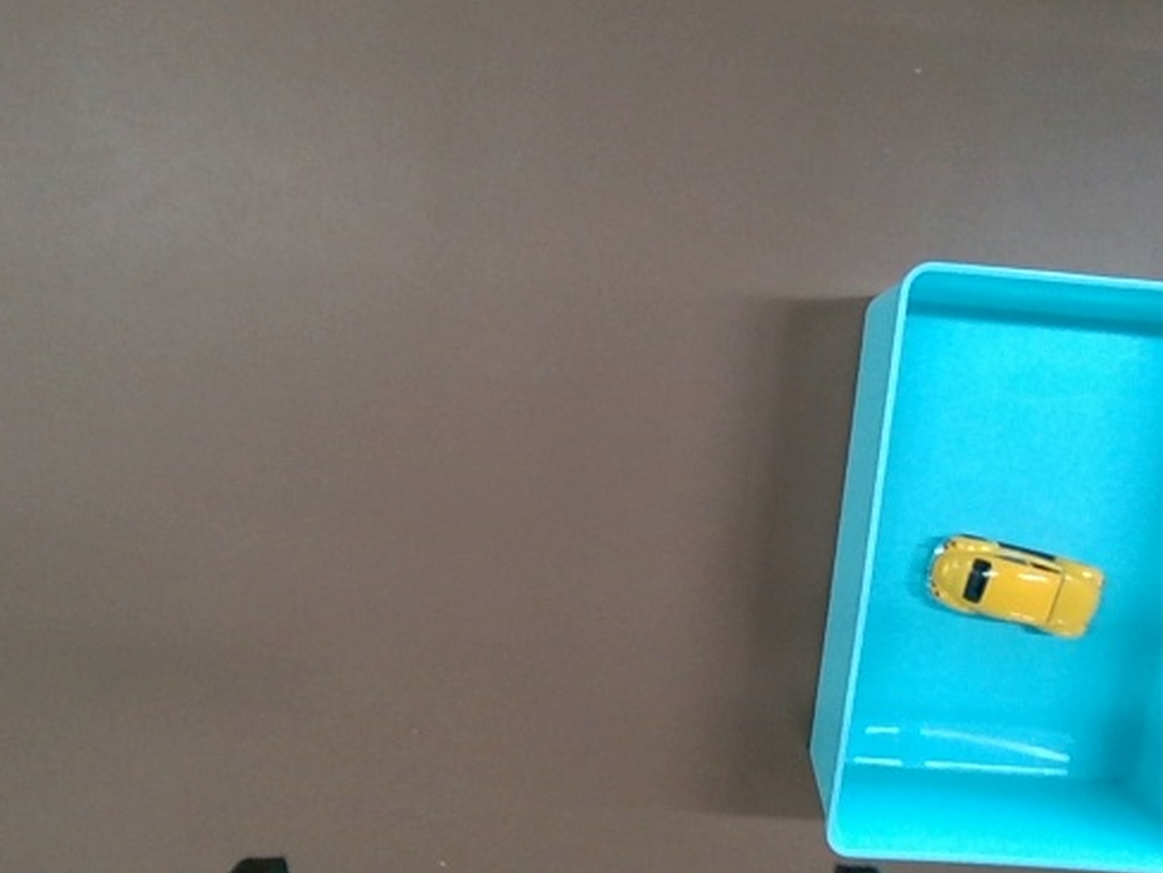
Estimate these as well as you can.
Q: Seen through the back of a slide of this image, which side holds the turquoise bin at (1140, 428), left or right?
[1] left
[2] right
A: 1
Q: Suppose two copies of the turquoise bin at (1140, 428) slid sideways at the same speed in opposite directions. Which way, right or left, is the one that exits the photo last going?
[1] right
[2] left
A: 2
